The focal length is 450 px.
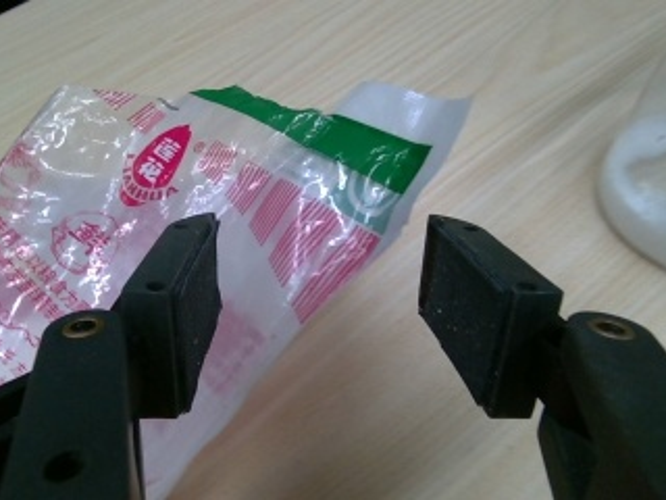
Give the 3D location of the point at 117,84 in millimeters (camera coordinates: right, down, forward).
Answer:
(-138, -106, 277)

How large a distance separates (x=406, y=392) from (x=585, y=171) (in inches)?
4.87

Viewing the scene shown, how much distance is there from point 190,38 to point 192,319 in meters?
0.276

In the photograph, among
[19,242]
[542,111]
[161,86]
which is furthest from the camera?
[161,86]

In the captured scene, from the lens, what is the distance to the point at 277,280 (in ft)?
0.344

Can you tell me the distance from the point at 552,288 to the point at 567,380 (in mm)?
15

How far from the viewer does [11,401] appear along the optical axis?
0.065 m

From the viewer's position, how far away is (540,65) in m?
0.242

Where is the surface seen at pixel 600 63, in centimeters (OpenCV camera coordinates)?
(13.3, -9.3, 23.8)

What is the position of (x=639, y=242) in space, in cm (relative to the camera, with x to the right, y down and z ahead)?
(11.2, -0.3, 17.5)

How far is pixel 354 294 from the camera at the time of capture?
17.9 cm

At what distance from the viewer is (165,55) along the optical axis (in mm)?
288

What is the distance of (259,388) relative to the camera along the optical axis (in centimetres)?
16.2

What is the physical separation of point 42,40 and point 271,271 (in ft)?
1.106

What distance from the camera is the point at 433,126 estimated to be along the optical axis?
102 mm

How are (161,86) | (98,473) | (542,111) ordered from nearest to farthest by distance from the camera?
(98,473) < (542,111) < (161,86)

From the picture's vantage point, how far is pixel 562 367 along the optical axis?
7.4 cm

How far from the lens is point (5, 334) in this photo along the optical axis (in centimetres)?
11.2

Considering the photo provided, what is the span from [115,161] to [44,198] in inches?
0.93

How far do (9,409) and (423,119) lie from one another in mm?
96

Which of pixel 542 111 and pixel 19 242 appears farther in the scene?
pixel 542 111

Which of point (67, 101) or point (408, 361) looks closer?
point (67, 101)

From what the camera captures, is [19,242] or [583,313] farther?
[19,242]
